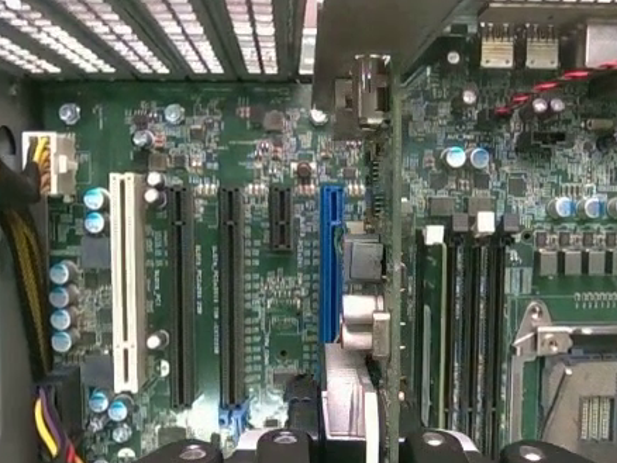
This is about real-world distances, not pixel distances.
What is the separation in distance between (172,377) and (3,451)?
2.55 inches

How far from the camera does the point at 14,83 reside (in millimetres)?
211

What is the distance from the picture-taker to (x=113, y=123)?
0.734 feet

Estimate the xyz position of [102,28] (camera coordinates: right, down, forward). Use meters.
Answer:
(-0.058, -0.057, 0.156)

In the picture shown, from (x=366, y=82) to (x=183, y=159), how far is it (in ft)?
0.40

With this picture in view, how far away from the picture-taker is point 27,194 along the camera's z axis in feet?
0.57

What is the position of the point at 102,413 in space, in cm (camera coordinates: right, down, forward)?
(-8.4, 7.4, 22.5)

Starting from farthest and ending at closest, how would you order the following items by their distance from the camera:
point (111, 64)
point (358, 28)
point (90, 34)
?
point (111, 64) → point (90, 34) → point (358, 28)

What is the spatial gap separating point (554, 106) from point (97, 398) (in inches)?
8.47

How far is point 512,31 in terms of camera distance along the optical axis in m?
0.21

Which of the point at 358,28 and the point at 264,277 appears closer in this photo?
the point at 358,28

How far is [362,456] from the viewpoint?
0.364 feet

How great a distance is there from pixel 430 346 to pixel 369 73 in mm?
141

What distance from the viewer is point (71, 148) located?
218 millimetres

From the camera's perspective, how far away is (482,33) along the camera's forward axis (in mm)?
211

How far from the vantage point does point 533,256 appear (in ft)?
0.76

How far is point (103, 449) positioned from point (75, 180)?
0.11 meters

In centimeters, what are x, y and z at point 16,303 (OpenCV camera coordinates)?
(-11.3, 2.8, 21.4)

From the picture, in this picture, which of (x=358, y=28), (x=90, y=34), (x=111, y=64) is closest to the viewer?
(x=358, y=28)

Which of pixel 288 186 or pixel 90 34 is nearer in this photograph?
pixel 90 34

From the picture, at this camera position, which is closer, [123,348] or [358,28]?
[358,28]

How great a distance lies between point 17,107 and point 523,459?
0.687ft

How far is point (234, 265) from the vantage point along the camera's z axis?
22.6 cm
